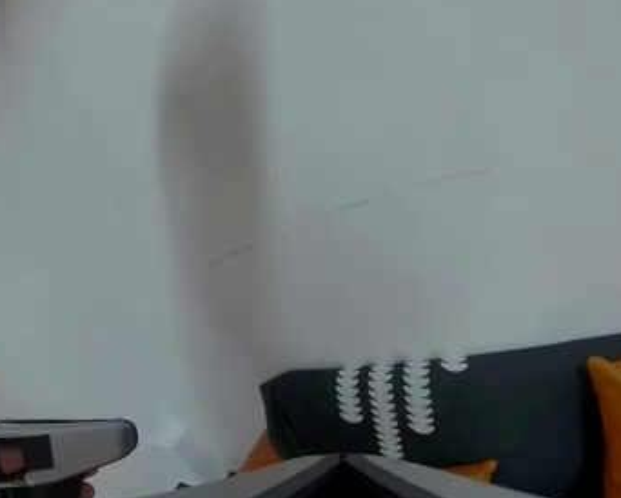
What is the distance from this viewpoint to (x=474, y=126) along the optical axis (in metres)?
0.313

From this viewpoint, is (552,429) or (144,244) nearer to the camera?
(552,429)

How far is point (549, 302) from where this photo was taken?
313 mm

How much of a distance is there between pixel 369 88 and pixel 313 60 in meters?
0.092

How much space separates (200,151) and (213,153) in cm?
3.0

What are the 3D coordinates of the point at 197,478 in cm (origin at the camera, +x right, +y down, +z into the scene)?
(-48.5, 85.6, 80.9)

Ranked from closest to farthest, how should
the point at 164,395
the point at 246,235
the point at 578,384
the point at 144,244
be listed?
the point at 578,384
the point at 246,235
the point at 144,244
the point at 164,395

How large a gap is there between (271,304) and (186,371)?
0.412 meters

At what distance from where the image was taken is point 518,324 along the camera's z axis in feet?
1.116

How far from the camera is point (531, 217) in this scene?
306 mm

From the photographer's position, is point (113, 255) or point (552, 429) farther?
point (113, 255)

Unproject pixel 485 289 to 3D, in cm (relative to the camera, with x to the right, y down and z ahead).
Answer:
(25.9, 5.1, 35.4)

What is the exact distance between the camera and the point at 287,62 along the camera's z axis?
388 mm

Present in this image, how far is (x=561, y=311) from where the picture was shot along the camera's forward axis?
12.02 inches

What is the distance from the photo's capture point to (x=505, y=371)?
0.324m

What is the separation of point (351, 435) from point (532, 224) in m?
0.470

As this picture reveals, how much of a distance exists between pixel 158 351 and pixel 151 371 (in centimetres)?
13.6

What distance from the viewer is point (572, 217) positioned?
27.9cm

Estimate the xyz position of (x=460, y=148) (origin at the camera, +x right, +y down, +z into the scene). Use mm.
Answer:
(188, -139, 327)

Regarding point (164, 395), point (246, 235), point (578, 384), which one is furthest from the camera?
point (164, 395)

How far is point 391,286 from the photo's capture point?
0.415 meters

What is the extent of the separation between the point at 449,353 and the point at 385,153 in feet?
1.087

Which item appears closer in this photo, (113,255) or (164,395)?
(113,255)
